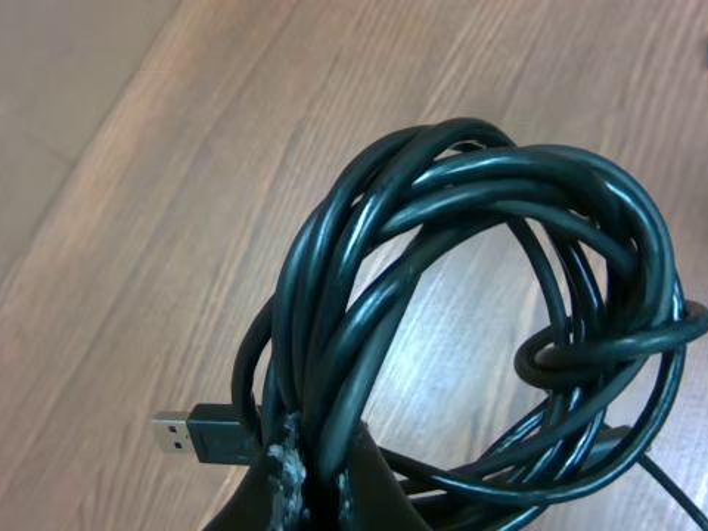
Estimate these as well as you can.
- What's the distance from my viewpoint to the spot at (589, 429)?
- 4.4 inches.
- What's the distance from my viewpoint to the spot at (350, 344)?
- 3.3 inches.
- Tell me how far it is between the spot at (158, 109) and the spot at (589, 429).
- 23.2 inches.
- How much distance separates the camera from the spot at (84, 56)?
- 21.3 inches.
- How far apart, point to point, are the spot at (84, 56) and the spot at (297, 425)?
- 24.2 inches.
